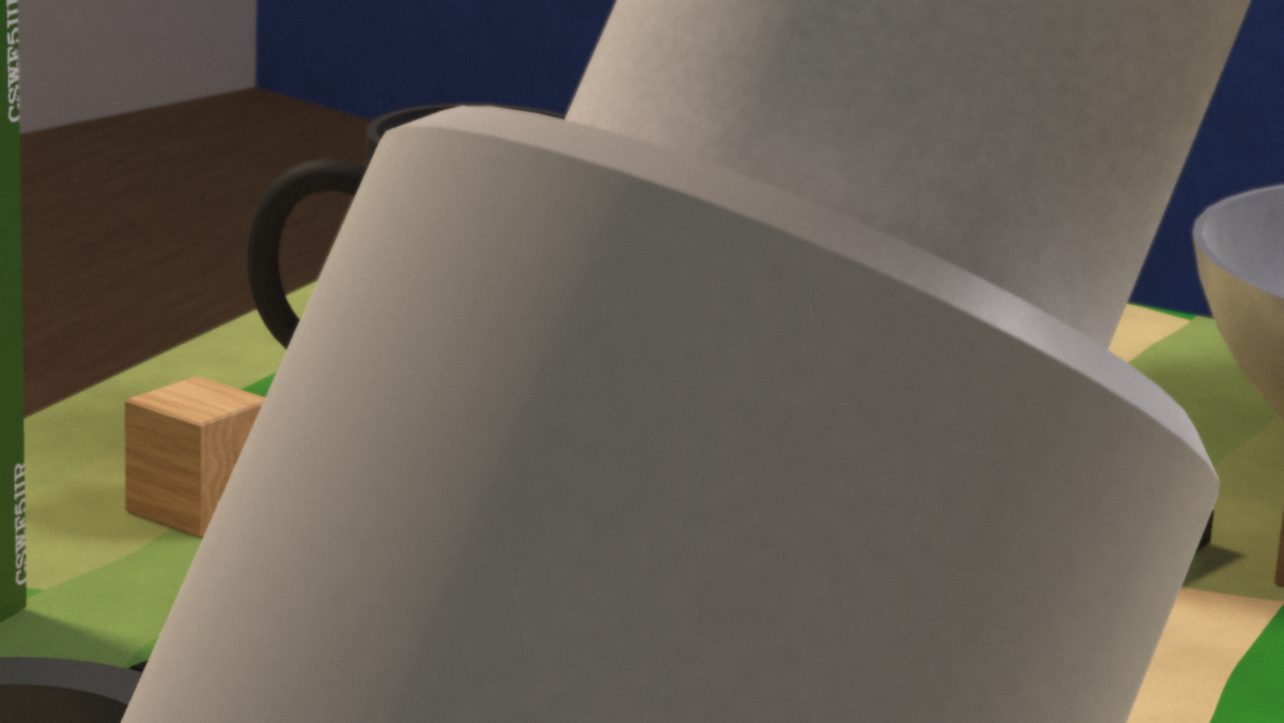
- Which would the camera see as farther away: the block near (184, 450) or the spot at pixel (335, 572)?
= block near (184, 450)
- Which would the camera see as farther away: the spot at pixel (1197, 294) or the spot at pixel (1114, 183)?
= spot at pixel (1197, 294)
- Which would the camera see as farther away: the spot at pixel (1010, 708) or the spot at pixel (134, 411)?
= spot at pixel (134, 411)
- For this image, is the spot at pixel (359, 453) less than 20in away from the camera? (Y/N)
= Y
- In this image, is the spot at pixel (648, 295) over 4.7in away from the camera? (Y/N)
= Y
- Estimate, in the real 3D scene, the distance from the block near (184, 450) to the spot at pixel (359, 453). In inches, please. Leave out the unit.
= 27
